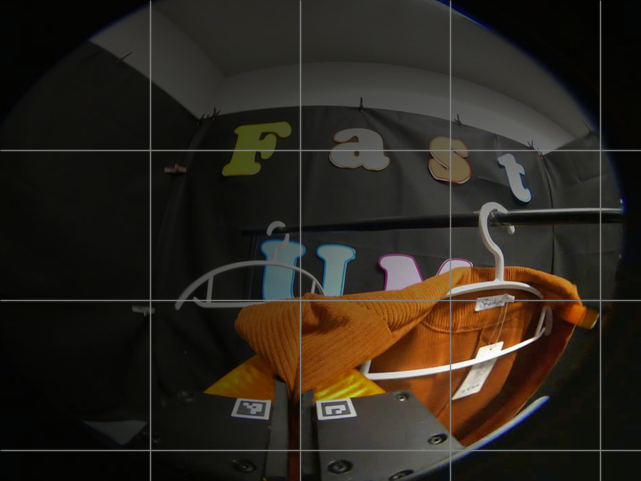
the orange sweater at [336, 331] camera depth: 11.4 cm
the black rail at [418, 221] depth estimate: 24.6 cm
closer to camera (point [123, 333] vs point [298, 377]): point [298, 377]
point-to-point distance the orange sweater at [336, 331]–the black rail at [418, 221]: 19.0 cm
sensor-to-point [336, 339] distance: 10.9 cm
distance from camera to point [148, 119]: 66.6 cm
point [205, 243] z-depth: 80.9 cm
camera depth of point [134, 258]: 67.4 cm
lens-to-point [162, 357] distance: 67.5 cm
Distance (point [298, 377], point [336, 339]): 3.2 cm
